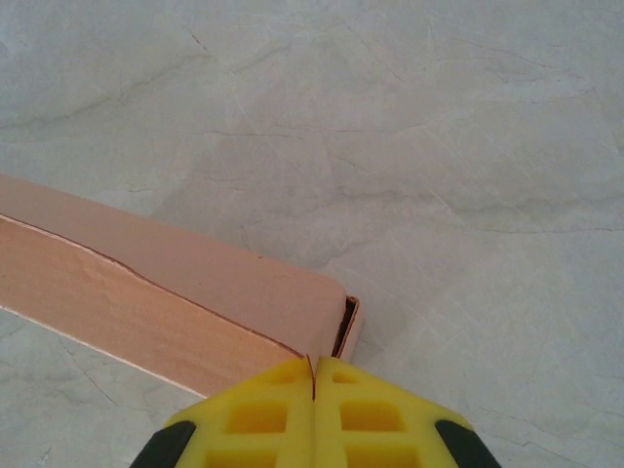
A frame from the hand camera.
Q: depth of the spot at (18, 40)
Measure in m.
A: Roughly 0.300m.
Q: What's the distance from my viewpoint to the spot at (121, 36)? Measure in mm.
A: Roughly 281mm.
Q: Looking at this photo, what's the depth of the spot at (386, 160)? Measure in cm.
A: Roughly 22.3cm.
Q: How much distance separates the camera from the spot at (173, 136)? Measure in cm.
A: Roughly 25.4cm.
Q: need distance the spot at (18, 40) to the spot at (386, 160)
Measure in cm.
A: Roughly 30.5cm.
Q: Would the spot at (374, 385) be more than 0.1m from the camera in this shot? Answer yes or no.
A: No.
